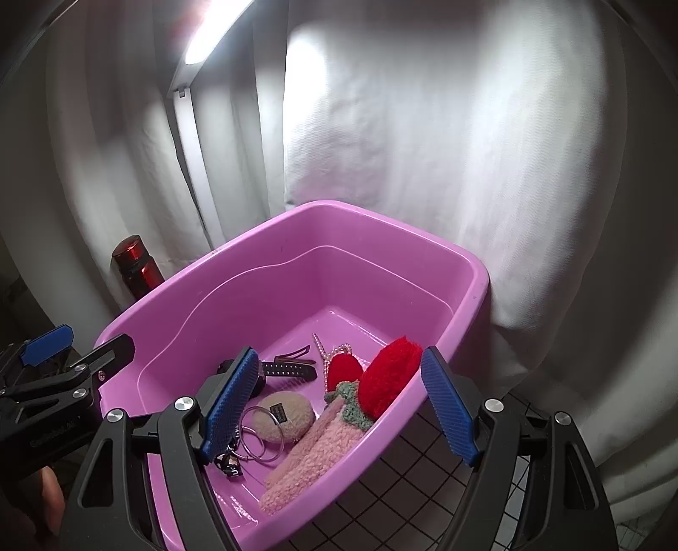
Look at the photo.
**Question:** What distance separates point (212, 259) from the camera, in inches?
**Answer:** About 10.5 inches

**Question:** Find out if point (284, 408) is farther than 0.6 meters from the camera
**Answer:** No

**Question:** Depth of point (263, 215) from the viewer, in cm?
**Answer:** About 53.8 centimeters

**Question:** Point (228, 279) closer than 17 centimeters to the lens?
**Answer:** No

